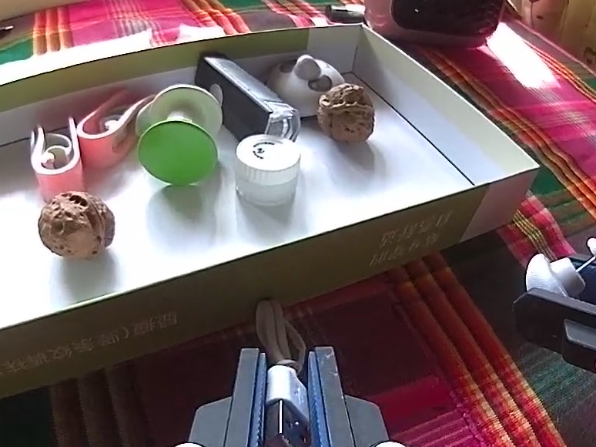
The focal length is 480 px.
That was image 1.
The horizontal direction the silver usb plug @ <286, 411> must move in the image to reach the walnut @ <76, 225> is left.
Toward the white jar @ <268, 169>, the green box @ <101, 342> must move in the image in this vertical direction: up.
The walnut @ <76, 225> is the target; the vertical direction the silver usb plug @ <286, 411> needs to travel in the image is up.
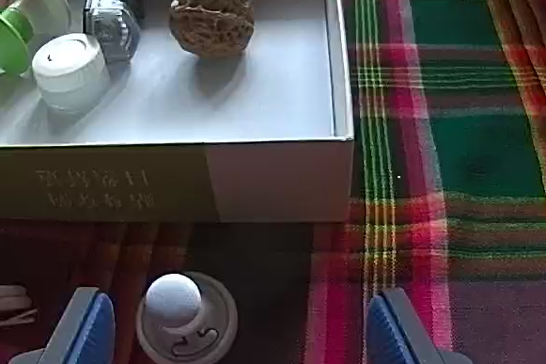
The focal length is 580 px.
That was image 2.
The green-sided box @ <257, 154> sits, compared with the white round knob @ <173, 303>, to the right in the photo.
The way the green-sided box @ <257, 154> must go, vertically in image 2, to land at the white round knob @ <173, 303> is down.
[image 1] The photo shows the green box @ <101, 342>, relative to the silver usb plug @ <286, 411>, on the left.
